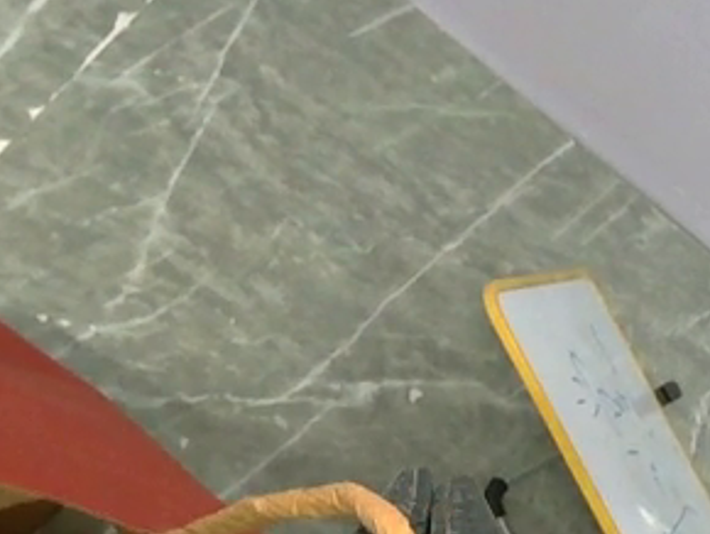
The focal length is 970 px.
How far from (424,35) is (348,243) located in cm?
18.2

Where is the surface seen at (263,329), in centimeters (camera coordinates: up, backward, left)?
(-3.6, -55.0, 5.1)

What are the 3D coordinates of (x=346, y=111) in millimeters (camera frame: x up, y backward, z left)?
(98, -634, 4)

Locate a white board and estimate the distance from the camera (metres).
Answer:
[627, 444], 0.509 metres

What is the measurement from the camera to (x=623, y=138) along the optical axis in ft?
2.308

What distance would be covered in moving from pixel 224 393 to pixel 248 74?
205mm

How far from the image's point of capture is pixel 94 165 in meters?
0.550

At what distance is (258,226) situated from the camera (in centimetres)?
57.5

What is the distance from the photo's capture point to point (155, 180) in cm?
56.0

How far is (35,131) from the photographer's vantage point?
54.4 centimetres

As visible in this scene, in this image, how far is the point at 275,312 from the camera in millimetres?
557

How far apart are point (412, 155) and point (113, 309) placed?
0.737 feet

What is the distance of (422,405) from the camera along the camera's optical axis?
0.571 m

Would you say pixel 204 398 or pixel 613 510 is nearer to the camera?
pixel 613 510

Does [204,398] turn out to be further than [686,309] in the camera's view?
No

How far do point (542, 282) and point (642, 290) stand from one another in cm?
19.3

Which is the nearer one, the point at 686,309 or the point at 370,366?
the point at 370,366

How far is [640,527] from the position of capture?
17.75 inches
